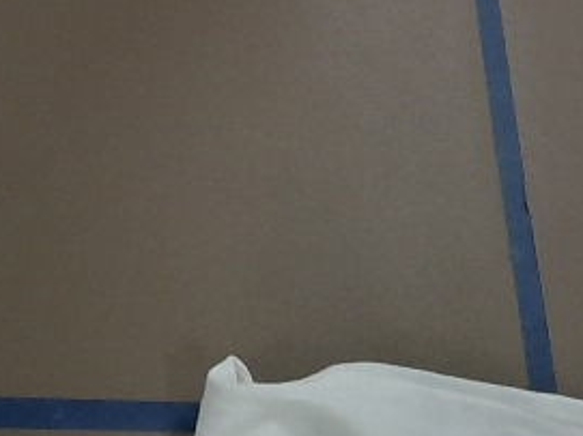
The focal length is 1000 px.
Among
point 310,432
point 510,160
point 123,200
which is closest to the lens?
point 310,432

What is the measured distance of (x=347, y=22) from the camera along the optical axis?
400mm

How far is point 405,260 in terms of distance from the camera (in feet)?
1.196

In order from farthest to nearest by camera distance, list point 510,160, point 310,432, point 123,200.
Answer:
1. point 510,160
2. point 123,200
3. point 310,432

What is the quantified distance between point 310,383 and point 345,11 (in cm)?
15.2

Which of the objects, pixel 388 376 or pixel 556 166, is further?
pixel 556 166

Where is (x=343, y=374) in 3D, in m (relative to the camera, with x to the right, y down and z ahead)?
(0.017, 0.053, 0.341)

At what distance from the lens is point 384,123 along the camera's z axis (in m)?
0.385

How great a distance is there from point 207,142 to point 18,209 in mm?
73

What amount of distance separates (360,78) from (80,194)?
11.8cm

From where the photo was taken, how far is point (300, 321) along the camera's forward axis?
348mm

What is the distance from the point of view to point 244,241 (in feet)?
1.168

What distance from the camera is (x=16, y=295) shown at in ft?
1.089

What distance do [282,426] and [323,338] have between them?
3.5cm

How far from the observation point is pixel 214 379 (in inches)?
13.00

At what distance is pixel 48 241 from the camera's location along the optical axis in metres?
0.342

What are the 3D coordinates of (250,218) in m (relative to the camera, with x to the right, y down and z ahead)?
(-0.015, 0.000, 0.360)

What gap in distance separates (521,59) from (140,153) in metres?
0.158

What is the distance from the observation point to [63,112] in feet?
1.186

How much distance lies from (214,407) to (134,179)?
0.087m

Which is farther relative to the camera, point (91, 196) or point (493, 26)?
point (493, 26)

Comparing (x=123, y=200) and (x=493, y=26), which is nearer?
(x=123, y=200)

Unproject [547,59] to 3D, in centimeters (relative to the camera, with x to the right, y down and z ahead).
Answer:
(10.1, -6.3, 41.2)
